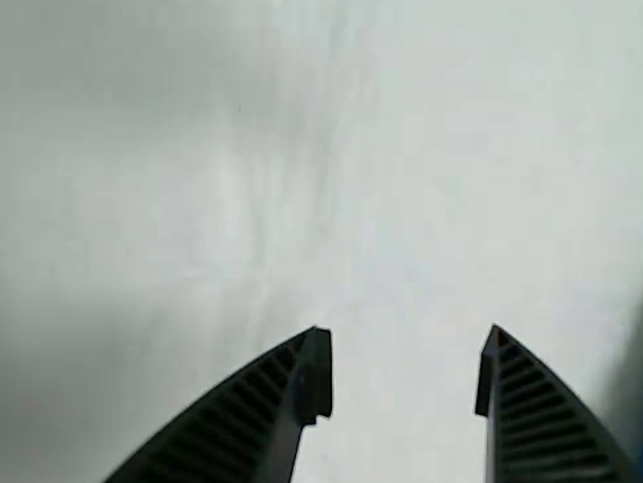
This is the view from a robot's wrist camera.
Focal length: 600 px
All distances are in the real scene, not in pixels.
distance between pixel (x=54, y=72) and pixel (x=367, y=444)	15.3 centimeters.
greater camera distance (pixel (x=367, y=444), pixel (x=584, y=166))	Pixel (x=367, y=444).
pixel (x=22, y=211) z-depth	19.0 centimeters.
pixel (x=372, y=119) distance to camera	17.4 centimeters.
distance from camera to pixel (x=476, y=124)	17.3 centimeters.
